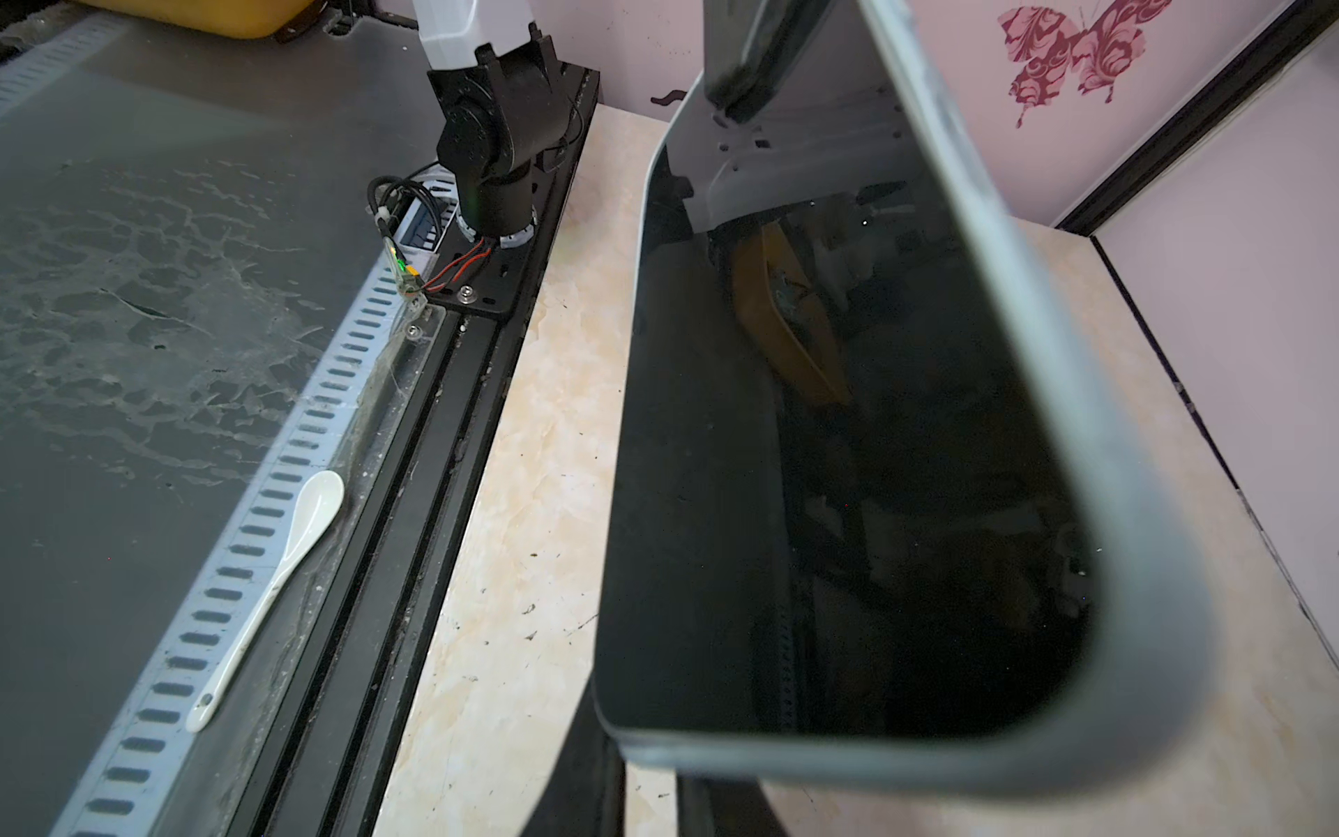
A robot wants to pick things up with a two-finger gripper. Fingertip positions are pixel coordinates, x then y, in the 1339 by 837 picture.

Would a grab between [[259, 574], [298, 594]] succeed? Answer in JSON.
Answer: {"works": true}

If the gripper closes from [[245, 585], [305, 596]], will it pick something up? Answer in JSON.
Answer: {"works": true}

